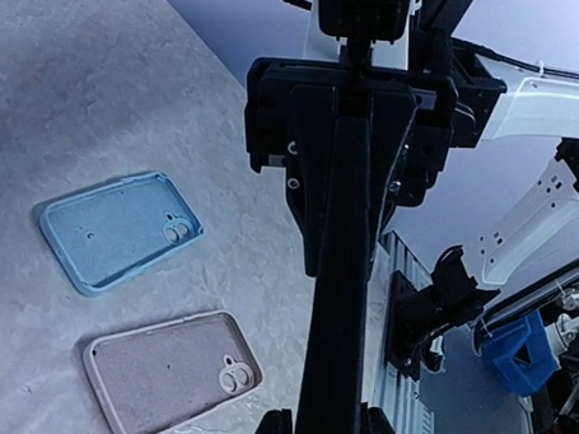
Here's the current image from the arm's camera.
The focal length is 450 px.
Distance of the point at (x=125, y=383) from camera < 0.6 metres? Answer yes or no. Yes.
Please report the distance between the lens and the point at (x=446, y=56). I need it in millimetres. The depth is 247 millimetres.
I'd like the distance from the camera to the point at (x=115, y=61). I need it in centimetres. About 46.2 centimetres.
